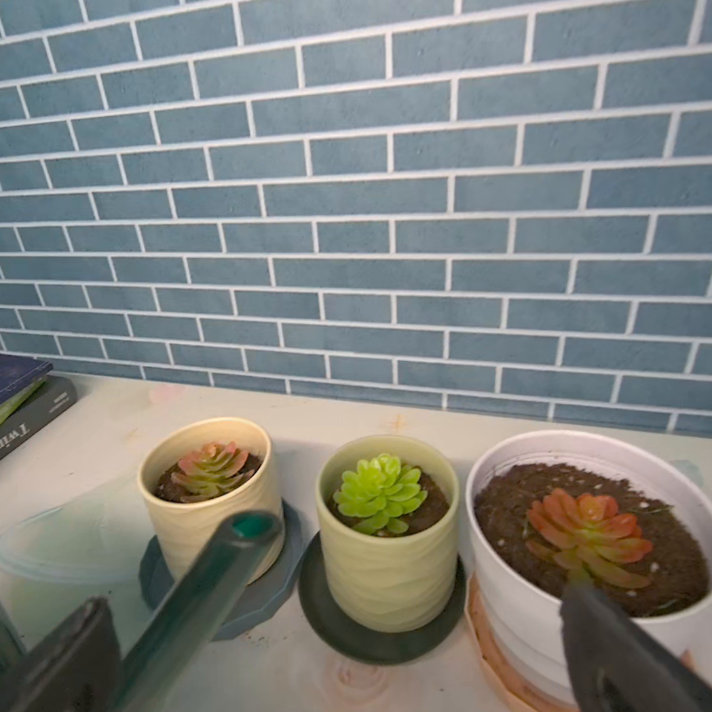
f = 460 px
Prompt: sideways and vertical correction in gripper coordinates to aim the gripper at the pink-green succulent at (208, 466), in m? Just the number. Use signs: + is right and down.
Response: -0.098, +0.154

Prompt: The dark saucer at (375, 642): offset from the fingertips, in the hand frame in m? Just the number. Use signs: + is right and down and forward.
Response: +0.032, +0.232, +0.143

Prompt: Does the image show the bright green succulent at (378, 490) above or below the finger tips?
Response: above

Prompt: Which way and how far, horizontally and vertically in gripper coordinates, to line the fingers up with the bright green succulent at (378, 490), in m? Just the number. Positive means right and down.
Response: +0.034, +0.139

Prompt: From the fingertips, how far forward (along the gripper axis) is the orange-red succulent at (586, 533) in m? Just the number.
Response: 0.130

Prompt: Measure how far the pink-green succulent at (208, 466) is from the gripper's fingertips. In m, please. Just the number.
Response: 0.290

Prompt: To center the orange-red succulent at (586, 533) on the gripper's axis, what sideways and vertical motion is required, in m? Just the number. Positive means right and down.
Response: +0.147, +0.118

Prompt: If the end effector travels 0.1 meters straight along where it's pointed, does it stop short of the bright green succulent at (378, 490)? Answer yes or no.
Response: yes

